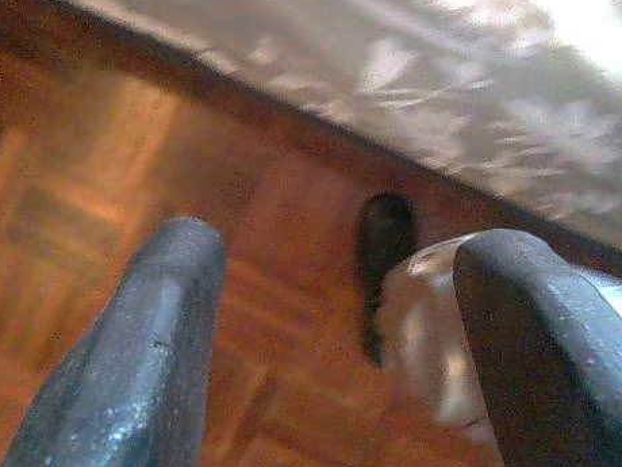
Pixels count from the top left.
In this photo, of the wooden parquet floor @ 27,169 and the spot at 202,49, the one closer to the camera is the spot at 202,49.
In this image, the depth of the spot at 361,387 is roughly 68.8 cm.
Relative to the camera, the spot at 280,462 sits at a depth of 69.0 cm.
Weighing the spot at 329,106 against the spot at 227,455 for camera distance, the nearer is the spot at 329,106.
The distance from the camera to the spot at 260,46 comes out to 38.4 cm.
The distance from the wooden parquet floor @ 27,169 to the spot at 361,387 is 49.6 cm.
